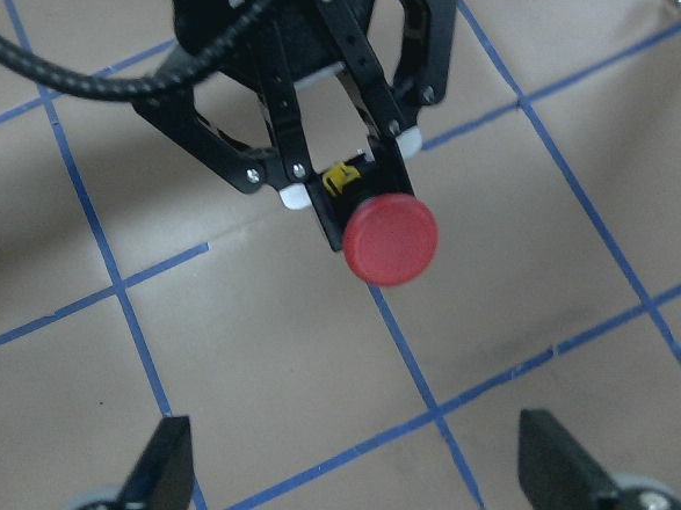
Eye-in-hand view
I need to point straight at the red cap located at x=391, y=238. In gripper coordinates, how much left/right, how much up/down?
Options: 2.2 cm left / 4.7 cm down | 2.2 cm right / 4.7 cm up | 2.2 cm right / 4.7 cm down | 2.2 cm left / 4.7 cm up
2.2 cm right / 4.7 cm up
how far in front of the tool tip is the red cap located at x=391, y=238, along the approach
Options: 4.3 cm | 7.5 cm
7.5 cm
